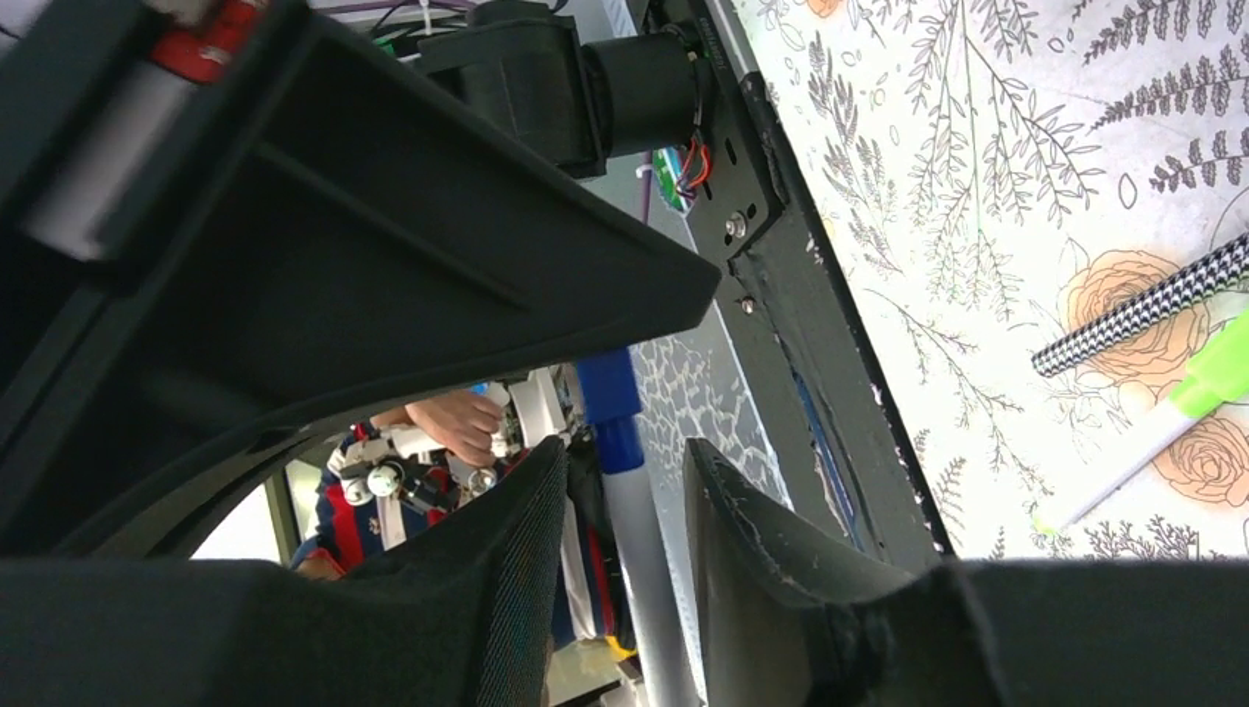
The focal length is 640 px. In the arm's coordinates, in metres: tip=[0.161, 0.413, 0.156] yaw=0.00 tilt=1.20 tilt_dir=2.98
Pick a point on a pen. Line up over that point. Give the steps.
Pen: pixel (1211, 386)
Spot straight below the gripper: (1089, 297)
Gap right in the picture ≈ 0.041 m
Gap up in the picture ≈ 0.004 m
Picture right, in the arm's axes = (cos(yaw), sin(yaw)) = (cos(0.00), sin(0.00)) = (1.000, 0.000)
Picture up, in the arm's axes = (-sin(yaw), cos(yaw)) = (0.000, 1.000)
Move = gap right × picture right + gap up × picture up = 0.041 × (1.000, 0.000) + 0.004 × (0.000, 1.000) = (0.041, 0.004) m
Target = tip + move = (0.161, 0.413) + (0.041, 0.004) = (0.202, 0.417) m
Length of the move = √(0.041² + 0.004²) = 0.041 m
Already lined up (within 0.02 m)? 0.041 ≥ 0.02, so no
